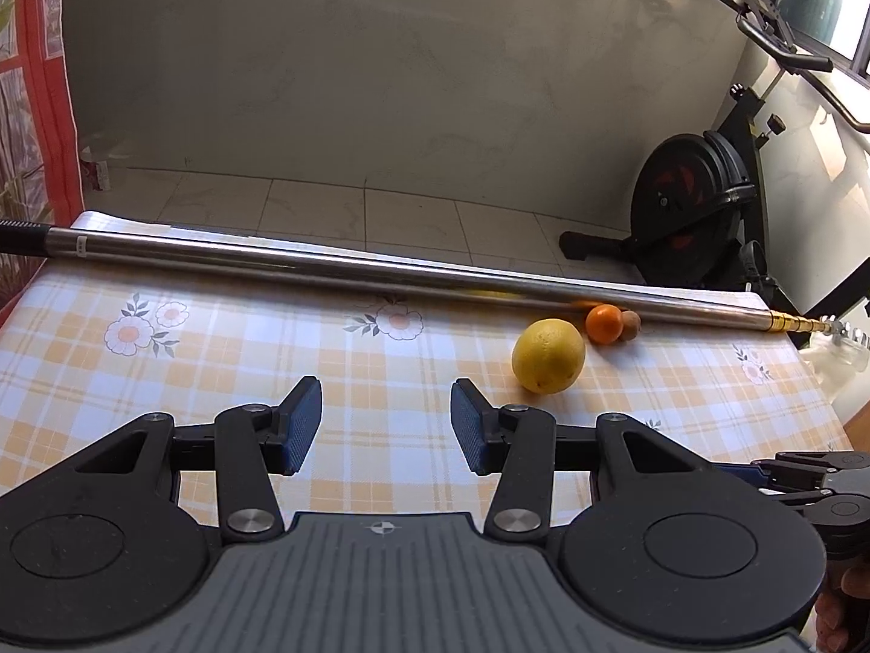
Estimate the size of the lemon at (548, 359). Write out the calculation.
Physical size ~ 5.5 cm
Edge pixels: (548, 318), (548, 393)
Size in pixels = 393 - 318 = 75 px
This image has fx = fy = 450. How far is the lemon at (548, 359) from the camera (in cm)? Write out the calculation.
Depth = focal length * physical size / size in pixels = 450 * 5.5 / 75 = 33.0 cm
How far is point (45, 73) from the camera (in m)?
0.527
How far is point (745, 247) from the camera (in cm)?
71.5
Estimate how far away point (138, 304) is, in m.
0.324
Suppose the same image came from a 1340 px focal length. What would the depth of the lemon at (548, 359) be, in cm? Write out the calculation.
Depth = focal length * physical size / size in pixels = 1340 * 5.5 / 75 = 98.3 cm
